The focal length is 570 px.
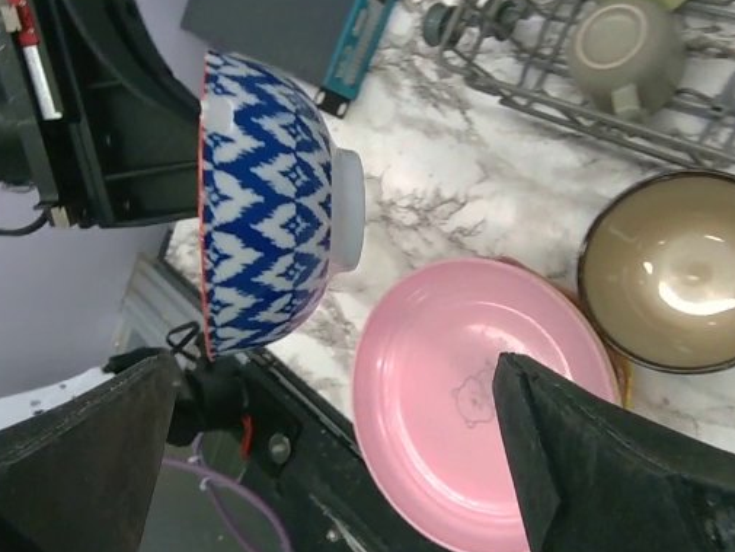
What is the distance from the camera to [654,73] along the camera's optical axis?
341mm

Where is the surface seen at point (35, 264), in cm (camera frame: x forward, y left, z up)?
(70.9, 41.9, 1.5)

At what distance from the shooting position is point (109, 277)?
783 millimetres

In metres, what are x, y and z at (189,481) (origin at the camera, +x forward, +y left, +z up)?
(0.673, 0.213, -0.247)

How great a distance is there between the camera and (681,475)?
2.74 inches

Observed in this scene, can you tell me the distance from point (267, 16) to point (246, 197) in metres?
0.496

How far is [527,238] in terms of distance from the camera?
0.435 meters

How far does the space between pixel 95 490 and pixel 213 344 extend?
0.285ft

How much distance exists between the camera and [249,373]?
0.615 m

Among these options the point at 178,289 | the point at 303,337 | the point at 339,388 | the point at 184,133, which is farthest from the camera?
the point at 178,289

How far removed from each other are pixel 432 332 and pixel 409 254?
10.2 centimetres

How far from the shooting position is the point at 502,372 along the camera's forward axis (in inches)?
5.98

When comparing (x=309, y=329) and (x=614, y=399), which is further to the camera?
(x=309, y=329)

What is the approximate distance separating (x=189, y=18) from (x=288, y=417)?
487mm

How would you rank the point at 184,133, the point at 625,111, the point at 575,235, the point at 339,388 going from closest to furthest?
the point at 184,133
the point at 625,111
the point at 575,235
the point at 339,388

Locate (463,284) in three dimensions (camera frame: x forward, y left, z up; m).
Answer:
(0.398, -0.066, -0.006)

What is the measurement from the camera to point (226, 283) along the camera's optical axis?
0.566 feet

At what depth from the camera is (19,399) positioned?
0.471 m

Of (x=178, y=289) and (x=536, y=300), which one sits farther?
(x=178, y=289)

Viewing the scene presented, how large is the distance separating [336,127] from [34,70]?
0.366 m

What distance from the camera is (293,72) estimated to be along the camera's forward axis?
0.560m

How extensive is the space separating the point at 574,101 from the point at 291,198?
317 millimetres

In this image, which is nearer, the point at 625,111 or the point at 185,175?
the point at 185,175
